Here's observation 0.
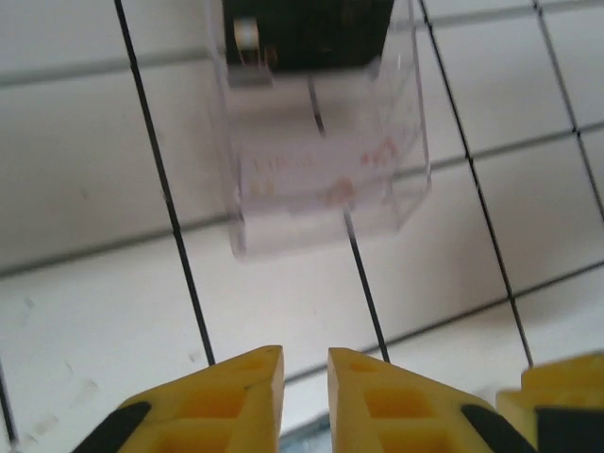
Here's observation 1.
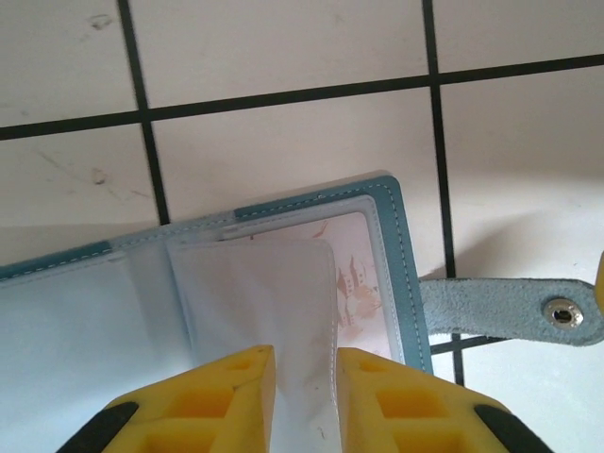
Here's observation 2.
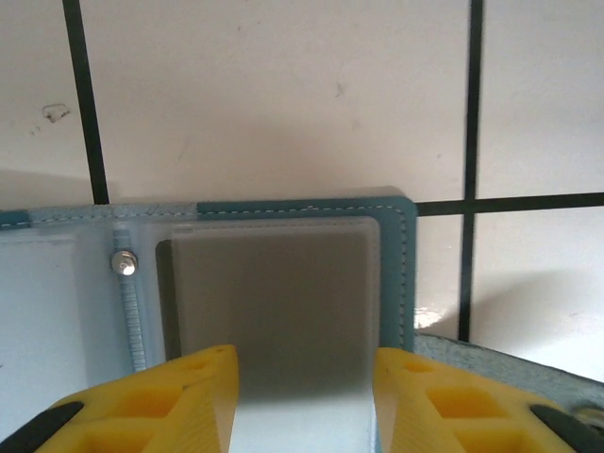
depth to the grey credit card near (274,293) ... 10.2 centimetres.
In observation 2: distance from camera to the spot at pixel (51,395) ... 10.8 centimetres.
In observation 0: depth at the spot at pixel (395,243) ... 23.9 centimetres.
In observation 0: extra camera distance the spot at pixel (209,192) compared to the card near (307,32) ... 3.5 centimetres.
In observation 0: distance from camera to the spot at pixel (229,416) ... 7.1 centimetres.
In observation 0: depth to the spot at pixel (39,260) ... 19.3 centimetres.
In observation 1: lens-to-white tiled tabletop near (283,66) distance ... 12.4 centimetres.
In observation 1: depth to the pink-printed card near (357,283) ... 13.3 centimetres.
